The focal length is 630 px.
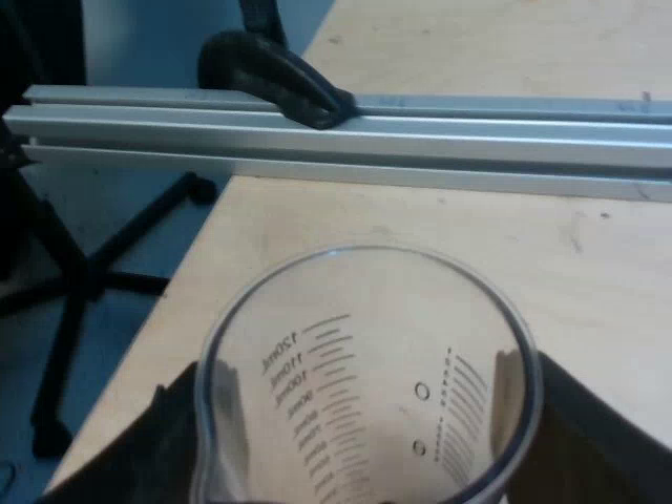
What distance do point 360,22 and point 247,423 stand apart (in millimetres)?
342

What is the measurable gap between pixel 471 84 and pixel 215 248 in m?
0.16

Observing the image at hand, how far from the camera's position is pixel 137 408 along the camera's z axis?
231mm

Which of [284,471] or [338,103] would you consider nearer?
[284,471]

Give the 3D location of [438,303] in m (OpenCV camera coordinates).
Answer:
(0.018, 0.007, 0.123)

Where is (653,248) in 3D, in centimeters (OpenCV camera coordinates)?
(11.8, -0.8, 24.6)

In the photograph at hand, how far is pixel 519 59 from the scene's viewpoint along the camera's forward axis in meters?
0.34

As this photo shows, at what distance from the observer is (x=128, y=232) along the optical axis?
1.28 metres

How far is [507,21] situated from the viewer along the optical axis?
36.7 cm

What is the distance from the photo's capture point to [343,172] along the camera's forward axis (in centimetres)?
29.1

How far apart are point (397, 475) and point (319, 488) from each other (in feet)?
0.06

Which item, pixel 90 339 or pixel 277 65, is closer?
pixel 277 65

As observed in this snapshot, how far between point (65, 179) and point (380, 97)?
141.3 cm

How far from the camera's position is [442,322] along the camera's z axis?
124 millimetres

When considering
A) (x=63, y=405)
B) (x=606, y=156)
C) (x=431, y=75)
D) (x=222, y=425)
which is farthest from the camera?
(x=63, y=405)

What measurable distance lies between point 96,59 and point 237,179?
0.92 meters

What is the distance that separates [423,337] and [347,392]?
2.6 cm

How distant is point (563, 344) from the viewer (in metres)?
0.22

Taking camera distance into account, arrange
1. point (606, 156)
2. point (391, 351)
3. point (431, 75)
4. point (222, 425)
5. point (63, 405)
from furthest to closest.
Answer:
point (63, 405), point (431, 75), point (606, 156), point (391, 351), point (222, 425)

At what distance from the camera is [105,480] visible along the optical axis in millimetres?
70

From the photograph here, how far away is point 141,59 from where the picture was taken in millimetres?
1144

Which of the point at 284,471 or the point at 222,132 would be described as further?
the point at 222,132

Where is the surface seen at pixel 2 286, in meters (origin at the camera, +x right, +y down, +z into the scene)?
(-0.692, 0.037, 1.300)
